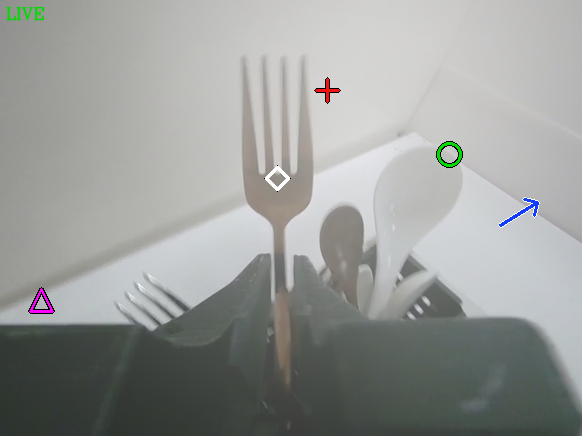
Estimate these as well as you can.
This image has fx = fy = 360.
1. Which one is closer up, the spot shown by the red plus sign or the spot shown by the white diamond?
The spot shown by the white diamond.
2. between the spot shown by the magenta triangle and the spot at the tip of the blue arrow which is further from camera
The spot at the tip of the blue arrow.
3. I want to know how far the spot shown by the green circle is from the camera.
25.3 centimetres.
